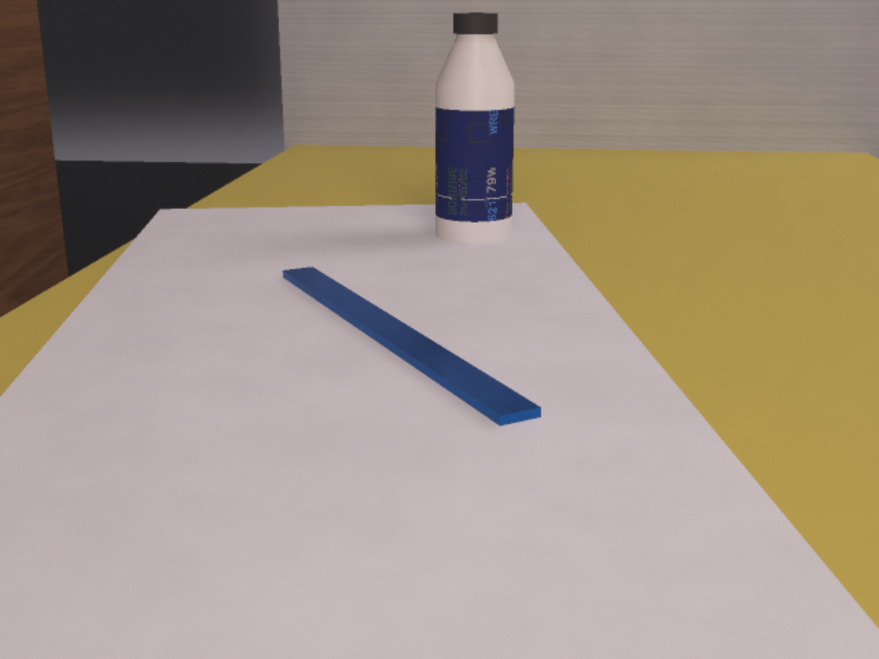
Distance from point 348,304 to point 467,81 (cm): 20.4
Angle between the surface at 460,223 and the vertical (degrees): 1
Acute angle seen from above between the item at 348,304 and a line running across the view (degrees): 62
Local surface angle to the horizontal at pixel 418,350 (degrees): 1
